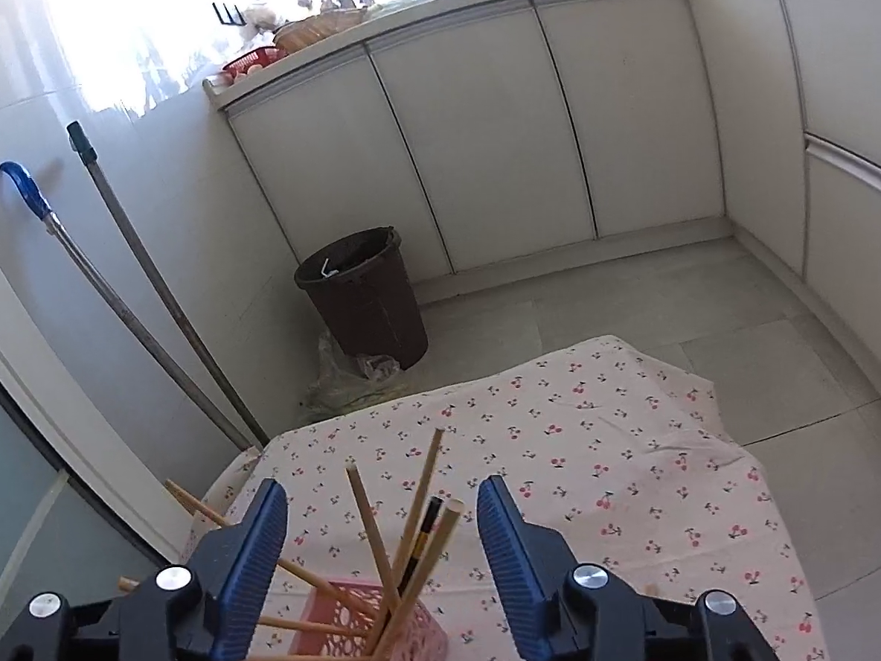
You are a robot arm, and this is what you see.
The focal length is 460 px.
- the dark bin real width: 21.9 cm
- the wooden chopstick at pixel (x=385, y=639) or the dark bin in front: The wooden chopstick
